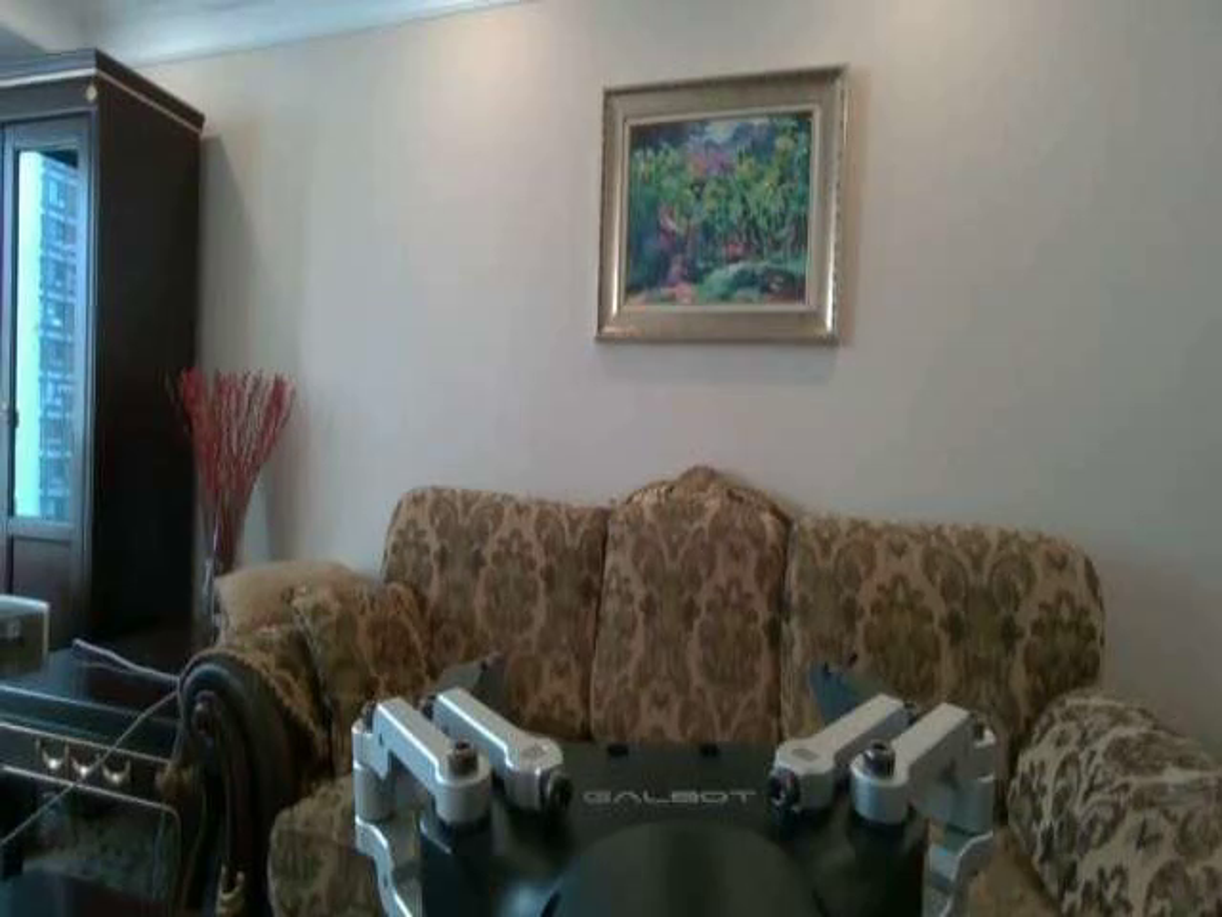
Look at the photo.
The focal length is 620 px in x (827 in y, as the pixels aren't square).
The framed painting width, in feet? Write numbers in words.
three feet

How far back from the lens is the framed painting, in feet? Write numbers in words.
seven feet

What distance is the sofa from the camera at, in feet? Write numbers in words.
six feet

